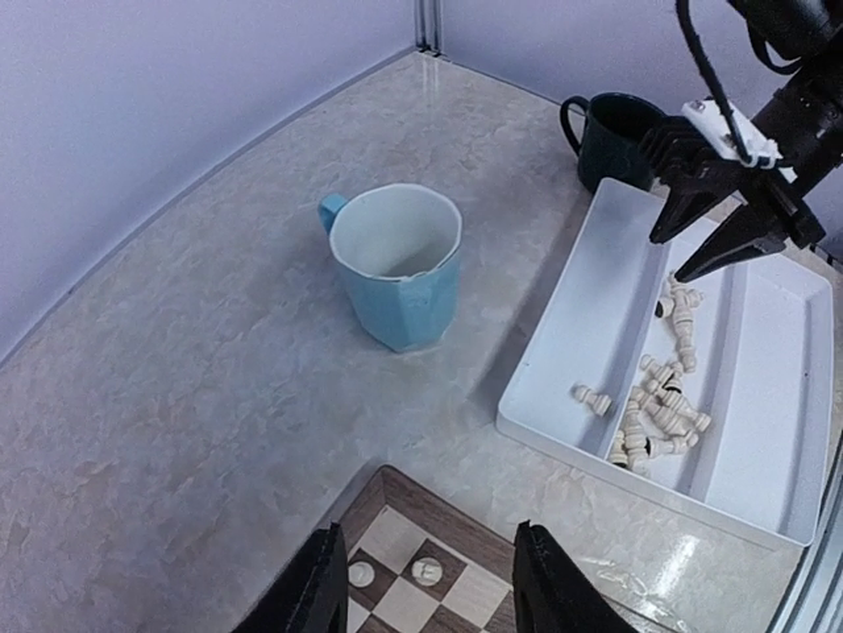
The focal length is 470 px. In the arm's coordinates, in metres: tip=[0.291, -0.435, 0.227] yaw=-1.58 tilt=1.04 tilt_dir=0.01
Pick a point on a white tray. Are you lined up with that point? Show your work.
White tray: pixel (751, 482)
Where the gripper would land, going straight down: (442, 573)
Offset right in the picture ≈ 0.245 m
Offset up in the picture ≈ 0.035 m
Picture right, in the arm's axes = (cos(yaw), sin(yaw)) = (cos(-1.58), sin(-1.58)) = (-0.009, -1.000)
Picture up, in the arm's axes = (-sin(yaw), cos(yaw)) = (1.000, -0.009)
Move = offset right × picture right + offset up × picture up = 0.245 × (-0.009, -1.000) + 0.035 × (1.000, -0.009) = (0.033, -0.245) m
Goal = tip + move = (0.291, -0.435) + (0.033, -0.245) = (0.324, -0.680) m
Length of the move = √(0.033² + (-0.245)²) = 0.247 m
Lined up (within 0.02 m)? 0.247 ≥ 0.02, so no
